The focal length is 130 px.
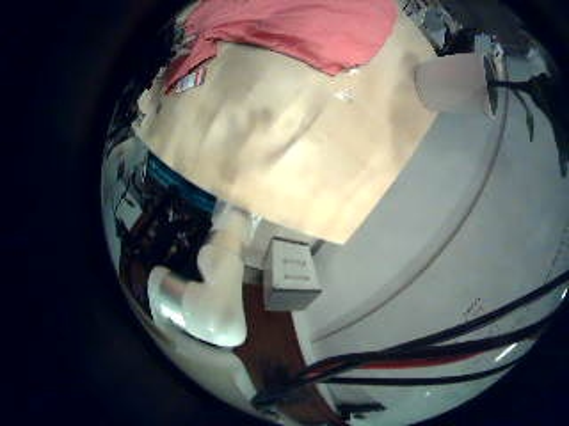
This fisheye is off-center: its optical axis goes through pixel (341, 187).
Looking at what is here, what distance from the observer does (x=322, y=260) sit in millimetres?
1127

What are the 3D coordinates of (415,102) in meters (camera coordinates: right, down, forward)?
(0.220, -0.256, 0.322)

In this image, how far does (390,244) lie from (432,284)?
13.74 inches

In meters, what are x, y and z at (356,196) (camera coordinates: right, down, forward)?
(0.044, 0.025, 0.385)

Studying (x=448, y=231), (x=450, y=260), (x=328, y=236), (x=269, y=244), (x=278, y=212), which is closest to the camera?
(x=278, y=212)

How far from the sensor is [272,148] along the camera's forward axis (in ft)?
0.833

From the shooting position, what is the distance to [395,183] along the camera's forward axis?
903mm

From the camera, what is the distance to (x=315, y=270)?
1.120 m

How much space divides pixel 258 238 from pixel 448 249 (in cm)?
147.9

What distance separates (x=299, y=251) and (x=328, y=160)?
114.0 cm

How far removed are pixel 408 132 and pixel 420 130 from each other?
61 mm

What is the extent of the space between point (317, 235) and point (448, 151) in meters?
0.891

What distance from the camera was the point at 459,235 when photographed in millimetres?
503

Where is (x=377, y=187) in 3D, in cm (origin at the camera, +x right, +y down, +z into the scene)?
(11.2, -0.1, 40.0)

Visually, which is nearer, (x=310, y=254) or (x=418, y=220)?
(x=418, y=220)

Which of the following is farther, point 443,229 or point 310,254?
point 310,254

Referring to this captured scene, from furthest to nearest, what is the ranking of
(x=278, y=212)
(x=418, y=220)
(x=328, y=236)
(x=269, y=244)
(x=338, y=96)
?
(x=269, y=244)
(x=418, y=220)
(x=328, y=236)
(x=278, y=212)
(x=338, y=96)

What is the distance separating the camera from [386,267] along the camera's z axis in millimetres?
717

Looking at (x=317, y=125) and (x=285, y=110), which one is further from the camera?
(x=317, y=125)

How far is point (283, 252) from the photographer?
105.0cm

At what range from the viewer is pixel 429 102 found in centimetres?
30.4

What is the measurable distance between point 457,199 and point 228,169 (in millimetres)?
943

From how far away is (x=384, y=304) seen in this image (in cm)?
60.5
